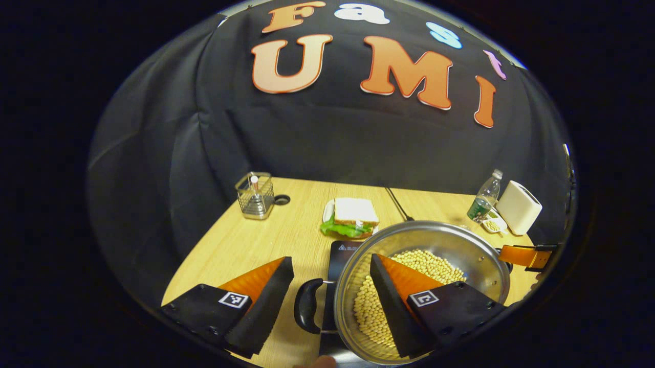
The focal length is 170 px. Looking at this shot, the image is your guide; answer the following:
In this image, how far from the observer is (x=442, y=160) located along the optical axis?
52.8 cm

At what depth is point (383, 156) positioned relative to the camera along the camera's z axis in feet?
1.864

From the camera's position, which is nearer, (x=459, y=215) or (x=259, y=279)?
(x=259, y=279)

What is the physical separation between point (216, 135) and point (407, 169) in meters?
0.797

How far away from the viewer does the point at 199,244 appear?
0.265m

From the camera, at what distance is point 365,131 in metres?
0.527

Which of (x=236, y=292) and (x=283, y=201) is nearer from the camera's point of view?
(x=236, y=292)

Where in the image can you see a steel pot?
[463, 249]

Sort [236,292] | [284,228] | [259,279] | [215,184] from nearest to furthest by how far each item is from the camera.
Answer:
[236,292], [259,279], [284,228], [215,184]

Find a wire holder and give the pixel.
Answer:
(254, 194)

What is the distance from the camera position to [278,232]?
1.145 ft

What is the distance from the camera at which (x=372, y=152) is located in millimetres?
567

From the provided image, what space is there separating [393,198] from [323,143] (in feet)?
1.079

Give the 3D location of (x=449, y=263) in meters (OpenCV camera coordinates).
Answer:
(0.208, 0.151, 0.189)

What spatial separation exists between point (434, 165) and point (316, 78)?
57.0cm

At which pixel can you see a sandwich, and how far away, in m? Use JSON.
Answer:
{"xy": [352, 216], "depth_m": 0.360}

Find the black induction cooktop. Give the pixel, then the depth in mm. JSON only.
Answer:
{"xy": [340, 251], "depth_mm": 268}

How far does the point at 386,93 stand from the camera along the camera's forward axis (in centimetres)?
43.4

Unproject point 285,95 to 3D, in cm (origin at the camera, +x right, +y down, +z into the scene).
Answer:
(-14.5, -36.2, 48.2)

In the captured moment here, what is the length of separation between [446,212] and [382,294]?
507 millimetres

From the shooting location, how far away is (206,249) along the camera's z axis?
258 mm
